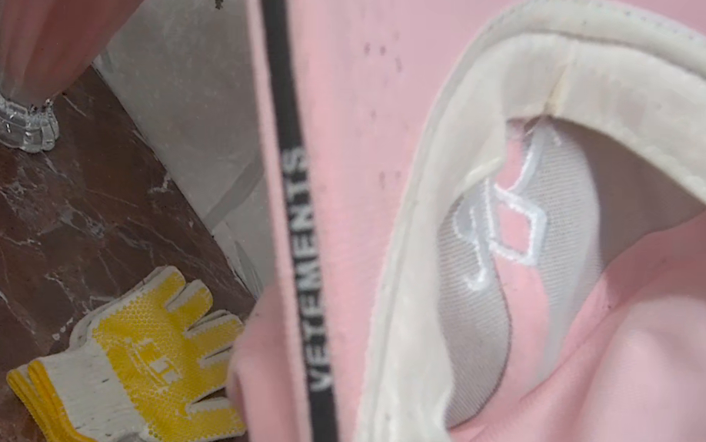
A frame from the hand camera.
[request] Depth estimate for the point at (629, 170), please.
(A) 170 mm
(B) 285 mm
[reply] (A) 170 mm
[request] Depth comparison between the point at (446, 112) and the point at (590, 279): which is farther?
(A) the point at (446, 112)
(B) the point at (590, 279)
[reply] (B) the point at (590, 279)
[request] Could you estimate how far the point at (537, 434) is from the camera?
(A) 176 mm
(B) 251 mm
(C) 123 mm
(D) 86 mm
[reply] (A) 176 mm
